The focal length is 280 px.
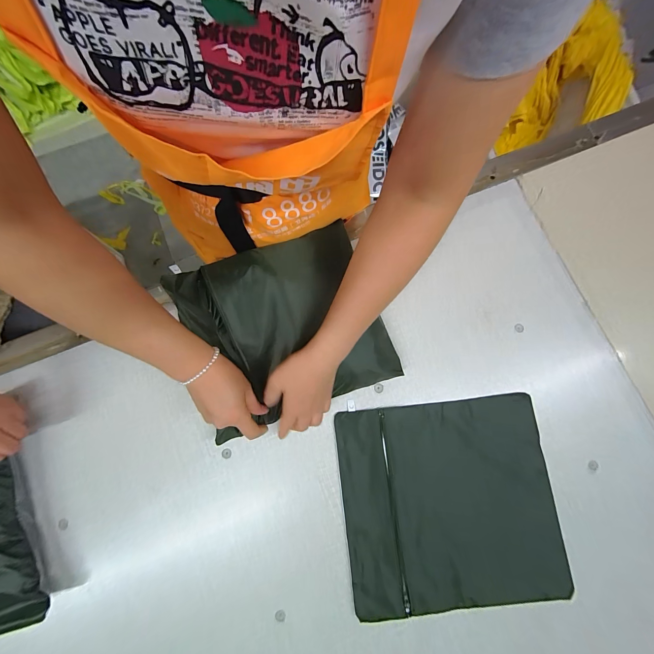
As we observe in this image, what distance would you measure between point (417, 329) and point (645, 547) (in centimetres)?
42.3

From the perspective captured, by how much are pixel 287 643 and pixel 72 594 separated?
0.984 feet

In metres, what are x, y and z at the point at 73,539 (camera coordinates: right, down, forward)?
(-0.355, 0.297, 0.394)

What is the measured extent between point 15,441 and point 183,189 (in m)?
0.378

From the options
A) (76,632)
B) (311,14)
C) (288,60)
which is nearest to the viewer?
(311,14)

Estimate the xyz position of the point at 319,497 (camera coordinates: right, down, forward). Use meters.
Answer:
(-0.010, 0.246, 0.406)

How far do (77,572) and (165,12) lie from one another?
0.614m

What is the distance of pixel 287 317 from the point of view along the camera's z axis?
38.8 cm

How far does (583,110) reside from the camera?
1.028m

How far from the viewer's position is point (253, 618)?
1.248 ft

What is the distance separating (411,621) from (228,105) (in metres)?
0.597

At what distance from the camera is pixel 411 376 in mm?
435

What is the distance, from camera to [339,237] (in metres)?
0.417

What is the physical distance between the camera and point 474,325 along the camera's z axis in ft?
1.464

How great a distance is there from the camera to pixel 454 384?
435 millimetres

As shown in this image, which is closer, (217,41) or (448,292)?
(217,41)

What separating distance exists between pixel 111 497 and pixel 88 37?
20.02 inches

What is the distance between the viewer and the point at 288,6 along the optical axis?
133 millimetres

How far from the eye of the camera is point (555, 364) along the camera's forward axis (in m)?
0.436

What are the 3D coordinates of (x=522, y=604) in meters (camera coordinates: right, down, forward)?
(0.268, 0.380, 0.386)

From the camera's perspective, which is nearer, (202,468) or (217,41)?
(217,41)

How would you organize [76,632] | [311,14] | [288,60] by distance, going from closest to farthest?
[311,14] < [288,60] < [76,632]
